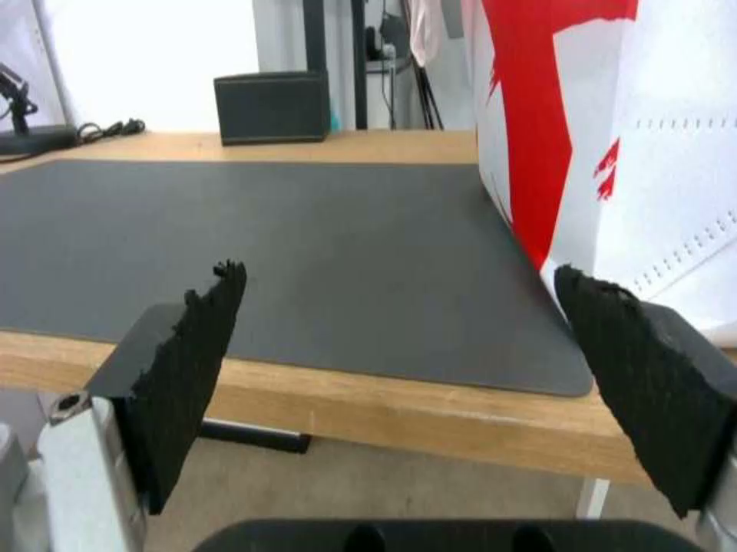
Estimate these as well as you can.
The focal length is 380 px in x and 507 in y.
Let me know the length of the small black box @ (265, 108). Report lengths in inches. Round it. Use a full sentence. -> A ruler laid along the small black box @ (265, 108) would read about 8 inches.
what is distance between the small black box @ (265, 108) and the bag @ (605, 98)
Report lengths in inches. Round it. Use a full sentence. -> The 3D distance between the small black box @ (265, 108) and the bag @ (605, 98) comes to 25 inches.
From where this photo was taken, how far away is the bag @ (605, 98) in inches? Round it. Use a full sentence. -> The distance between the lens and the bag @ (605, 98) is 7 inches.
